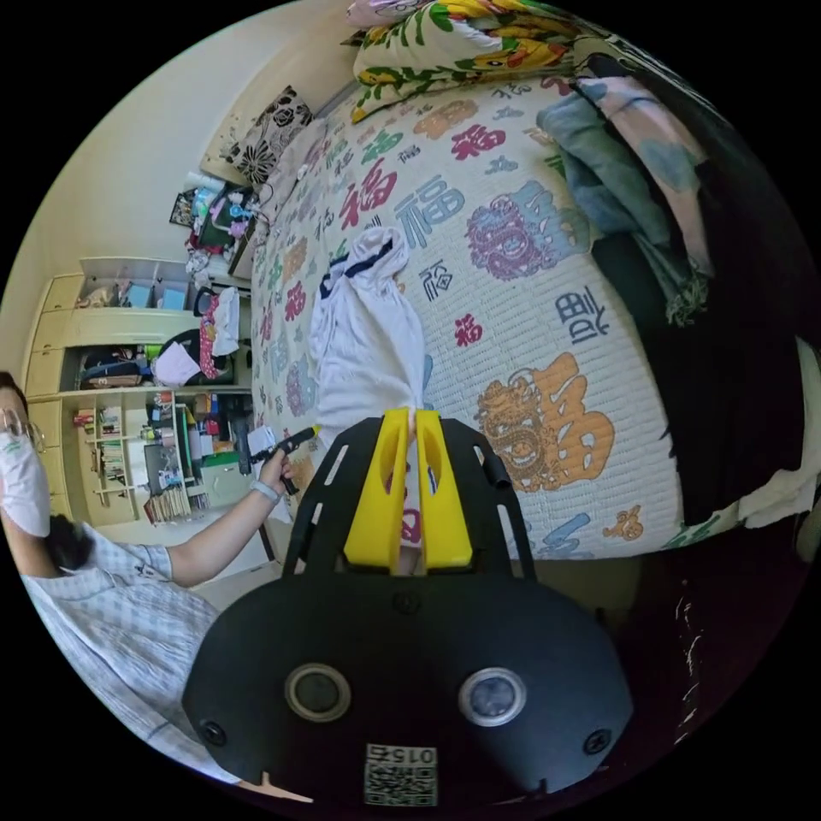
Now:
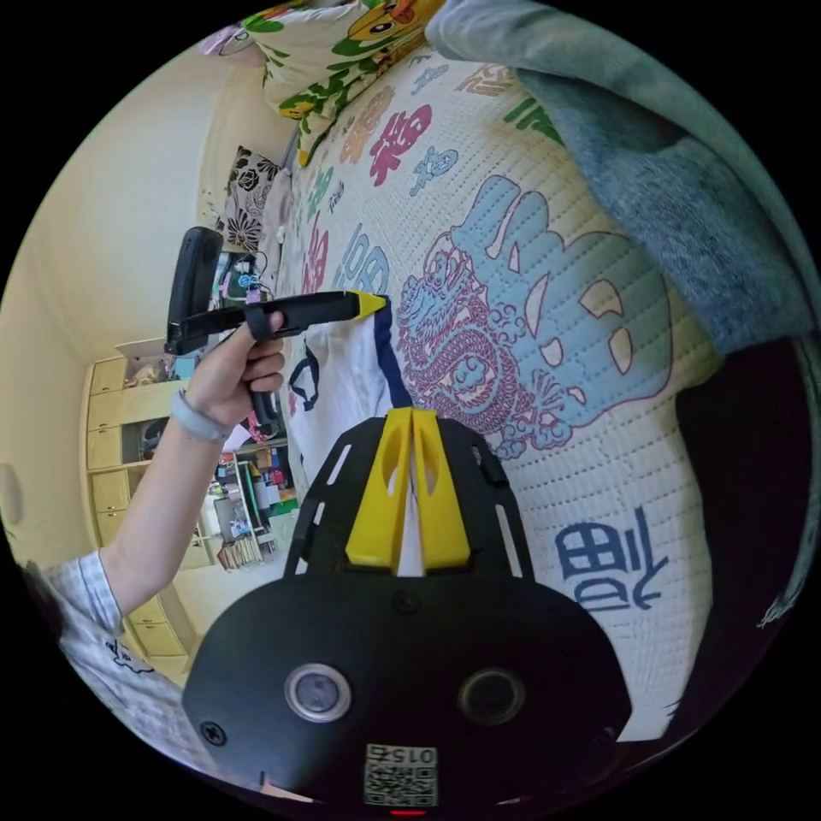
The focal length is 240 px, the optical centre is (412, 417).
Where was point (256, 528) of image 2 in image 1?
[187, 478]
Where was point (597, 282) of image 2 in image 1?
[566, 222]
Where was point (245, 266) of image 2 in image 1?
[239, 197]
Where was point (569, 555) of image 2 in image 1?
[562, 312]
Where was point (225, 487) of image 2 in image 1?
[158, 432]
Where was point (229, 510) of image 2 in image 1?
[159, 457]
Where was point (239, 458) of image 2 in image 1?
[177, 400]
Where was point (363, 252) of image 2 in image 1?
[441, 190]
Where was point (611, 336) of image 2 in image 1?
[569, 236]
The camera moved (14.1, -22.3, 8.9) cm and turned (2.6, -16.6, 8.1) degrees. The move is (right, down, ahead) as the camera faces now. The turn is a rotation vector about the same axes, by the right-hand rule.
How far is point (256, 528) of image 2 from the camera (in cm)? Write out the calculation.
In image 1: (187, 478)
Lens distortion: too large to triangulate
Depth by eye ≈ 198.3 cm
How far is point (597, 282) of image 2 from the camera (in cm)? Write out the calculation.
In image 1: (566, 222)
Lens distortion: too large to triangulate
Depth by eye ≈ 8.0 cm
